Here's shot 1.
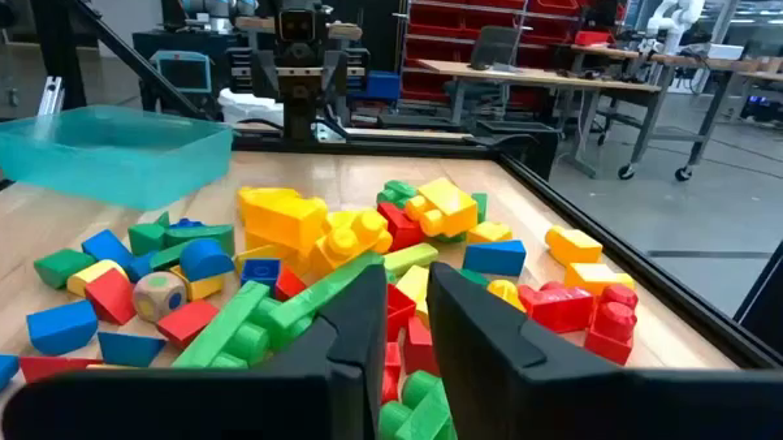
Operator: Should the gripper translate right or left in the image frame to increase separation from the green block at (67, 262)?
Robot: right
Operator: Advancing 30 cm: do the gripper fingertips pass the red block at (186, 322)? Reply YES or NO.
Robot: YES
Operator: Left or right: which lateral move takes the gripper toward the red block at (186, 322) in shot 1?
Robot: left
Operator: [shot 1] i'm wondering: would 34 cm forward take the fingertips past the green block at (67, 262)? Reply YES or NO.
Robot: YES
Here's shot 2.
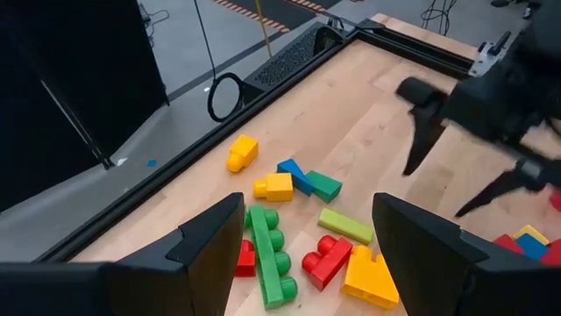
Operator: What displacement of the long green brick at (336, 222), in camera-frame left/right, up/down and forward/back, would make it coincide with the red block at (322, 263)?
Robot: left 2.7 cm, then down 3.9 cm, then back 5.2 cm
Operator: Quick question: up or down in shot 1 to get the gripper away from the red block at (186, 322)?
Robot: up
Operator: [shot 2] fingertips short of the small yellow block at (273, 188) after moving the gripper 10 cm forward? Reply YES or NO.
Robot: YES
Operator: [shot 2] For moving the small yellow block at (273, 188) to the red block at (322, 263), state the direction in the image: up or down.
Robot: down
